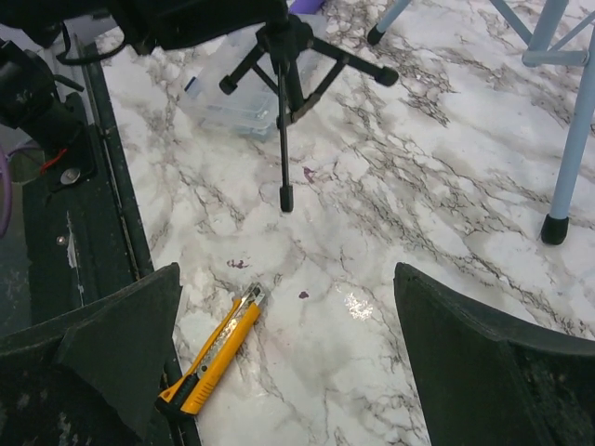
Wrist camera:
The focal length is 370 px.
Operator: Can you tell how far the spot at (493, 109) is from the camera?
A: 226 mm
B: 423 mm
Robot: B
Operator: What is the depth value of the spot at (316, 245)?
A: 1410 mm
B: 387 mm
C: 739 mm
Robot: B
Operator: So how far away from us is the spot at (231, 138) in this picture?
A: 485 mm
B: 155 mm
C: 87 mm
D: 274 mm
Robot: A
Operator: How far from the camera would you say the spot at (436, 143) is?
A: 417 mm
B: 223 mm
Robot: A
